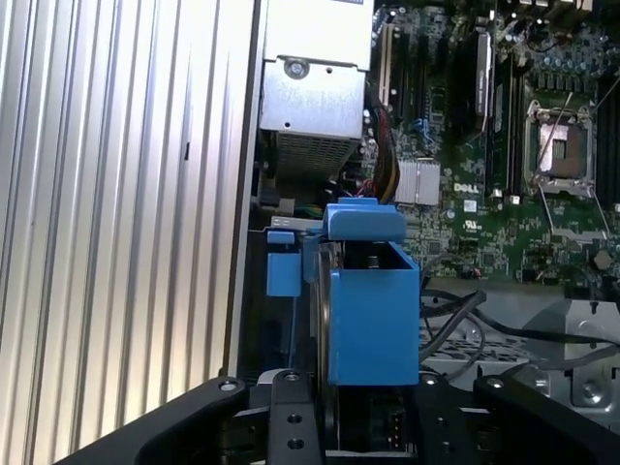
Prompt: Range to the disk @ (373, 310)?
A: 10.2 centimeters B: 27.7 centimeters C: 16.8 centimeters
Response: A

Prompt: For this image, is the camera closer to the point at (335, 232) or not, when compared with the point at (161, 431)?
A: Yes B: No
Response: B

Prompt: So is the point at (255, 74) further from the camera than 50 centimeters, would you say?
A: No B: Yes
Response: A

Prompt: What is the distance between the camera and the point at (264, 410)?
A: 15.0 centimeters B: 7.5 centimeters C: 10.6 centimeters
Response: C

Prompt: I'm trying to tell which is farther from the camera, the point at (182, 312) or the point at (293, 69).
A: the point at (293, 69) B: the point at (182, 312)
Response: B

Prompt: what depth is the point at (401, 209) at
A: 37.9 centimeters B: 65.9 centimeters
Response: A

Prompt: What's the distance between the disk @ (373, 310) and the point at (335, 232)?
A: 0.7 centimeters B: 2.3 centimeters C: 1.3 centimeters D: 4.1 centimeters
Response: B

